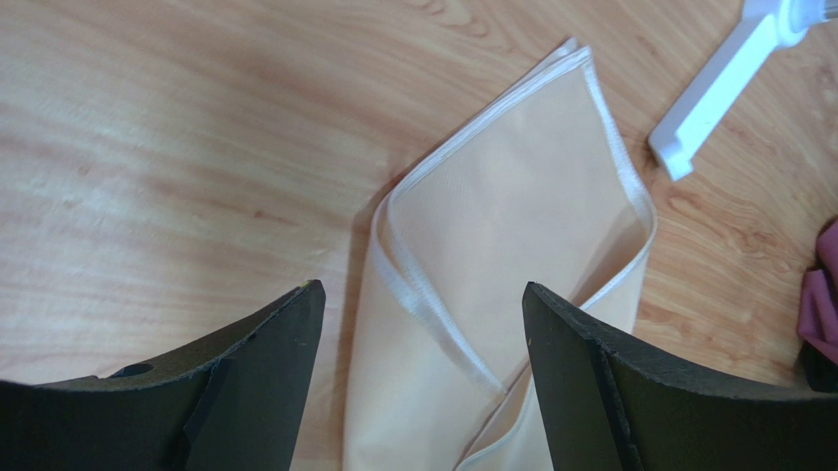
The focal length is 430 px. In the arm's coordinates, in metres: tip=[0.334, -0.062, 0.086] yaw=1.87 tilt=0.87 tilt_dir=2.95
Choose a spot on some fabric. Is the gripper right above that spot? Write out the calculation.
Fabric: pixel (522, 208)
Spot straight below the gripper: (350, 258)
Offset right in the picture ≈ 0.111 m
Offset up in the picture ≈ 0.023 m
Picture right, in the arm's axes = (cos(yaw), sin(yaw)) = (cos(1.87), sin(1.87)) = (-0.295, 0.956)
Picture up, in the arm's axes = (-sin(yaw), cos(yaw)) = (-0.956, -0.295)
Move = offset right × picture right + offset up × picture up = 0.111 × (-0.295, 0.956) + 0.023 × (-0.956, -0.295) = (-0.055, 0.099) m
Goal = tip + move = (0.334, -0.062) + (-0.055, 0.099) = (0.279, 0.037) m
Length of the move = √((-0.055)² + 0.099²) = 0.113 m
Lined up (within 0.02 m)? 0.113 ≥ 0.02, so no
